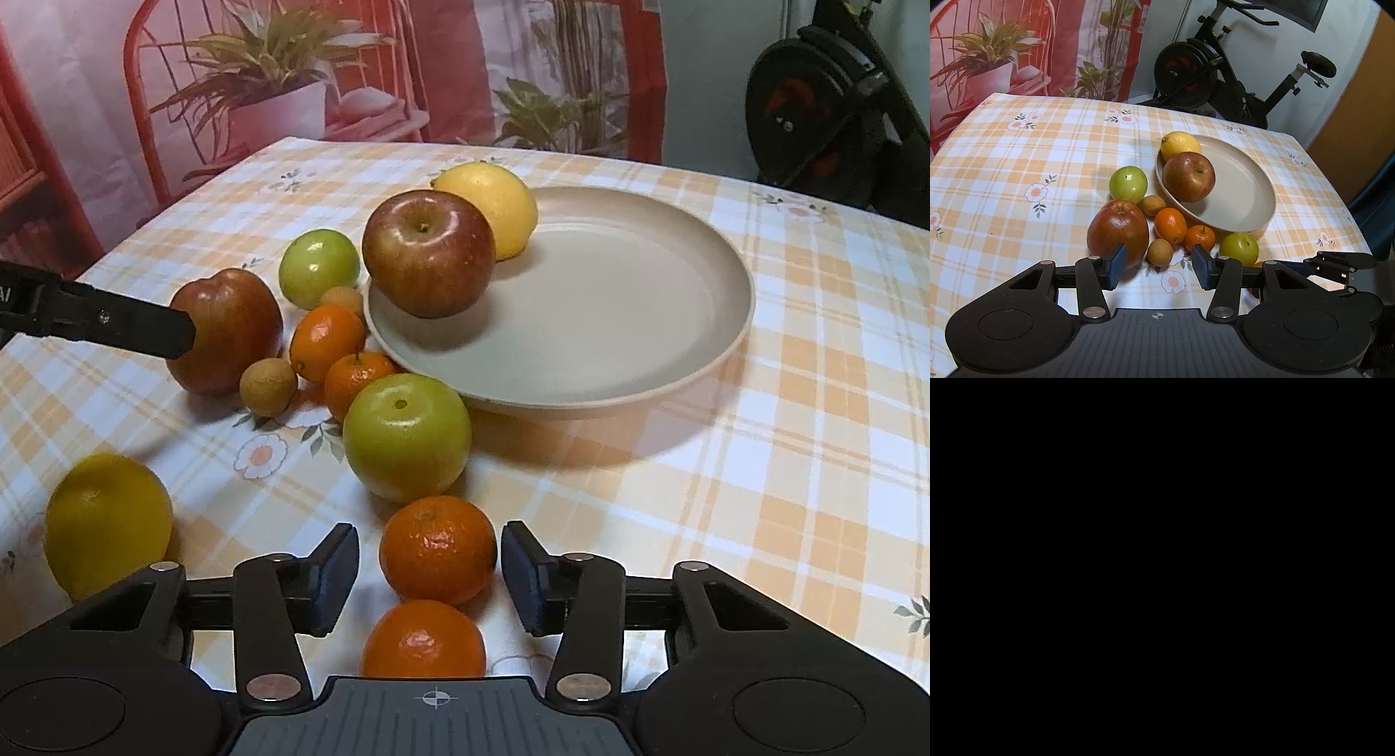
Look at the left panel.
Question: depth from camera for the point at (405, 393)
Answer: 18.2 cm.

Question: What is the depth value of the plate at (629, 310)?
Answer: 25.7 cm.

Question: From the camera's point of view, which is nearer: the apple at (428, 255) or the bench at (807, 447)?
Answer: The bench.

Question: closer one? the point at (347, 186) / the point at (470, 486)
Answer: The point at (470, 486).

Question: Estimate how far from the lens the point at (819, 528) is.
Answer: 15.9 cm.

